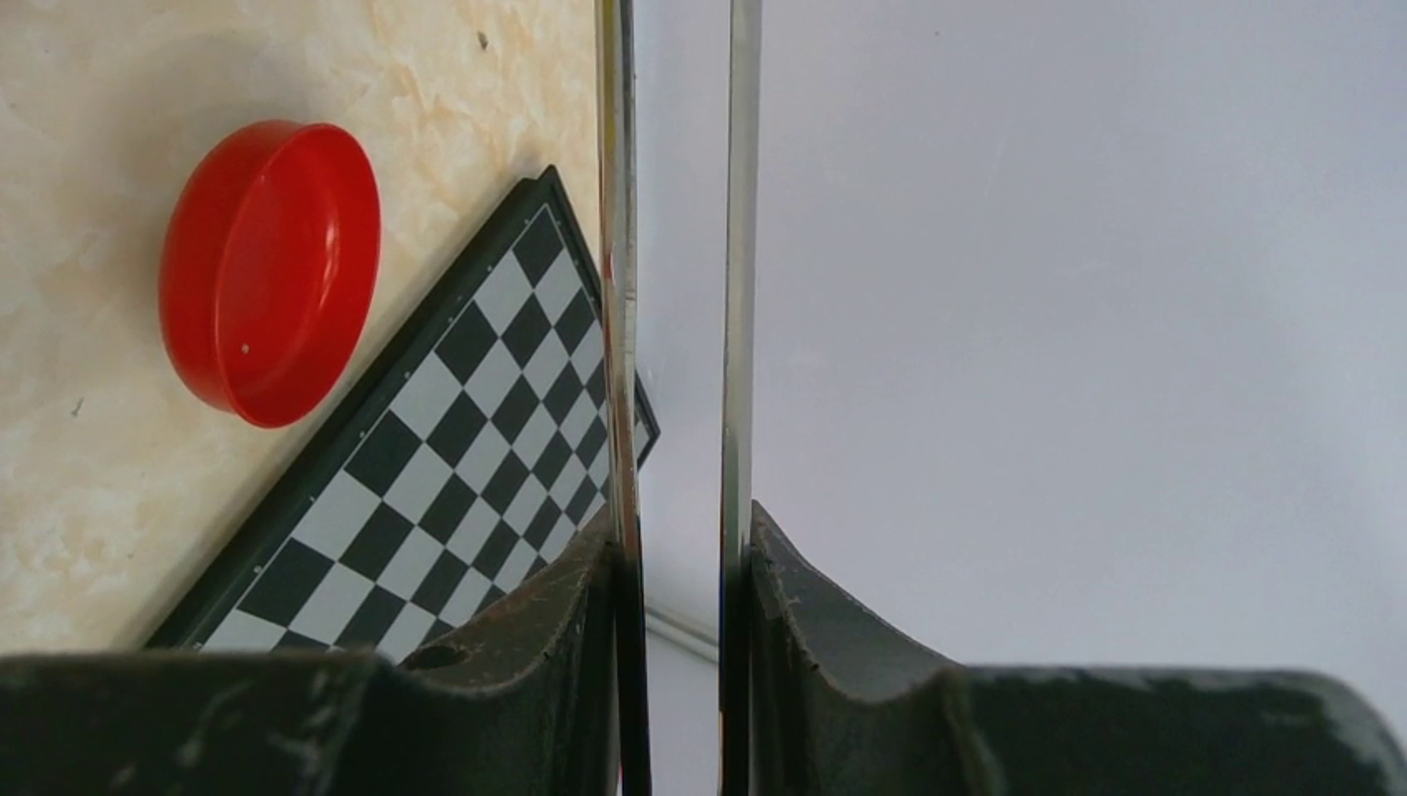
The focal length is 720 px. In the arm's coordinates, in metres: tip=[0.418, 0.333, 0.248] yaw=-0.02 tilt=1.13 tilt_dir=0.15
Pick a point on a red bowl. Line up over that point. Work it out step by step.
Red bowl: at (271, 252)
Spot straight below the gripper: (41, 263)
Offset right in the picture ≈ 0.065 m
Offset up in the picture ≈ -0.026 m
Picture right, in the arm's axes = (cos(yaw), sin(yaw)) = (cos(-0.02), sin(-0.02)) = (1.000, -0.020)
Picture up, in the arm's axes = (-sin(yaw), cos(yaw)) = (0.020, 1.000)
Move = offset right * picture right + offset up * picture up = 0.065 * (1.000, -0.020) + (-0.026) * (0.020, 1.000) = (0.064, -0.027) m
Goal = tip + move = (0.418, 0.333) + (0.064, -0.027) = (0.482, 0.306) m
Distance to move = sqrt(0.064^2 + (-0.027)^2) = 0.069 m
Lined up already (within 0.02 m)? 0.069 >= 0.02, so no
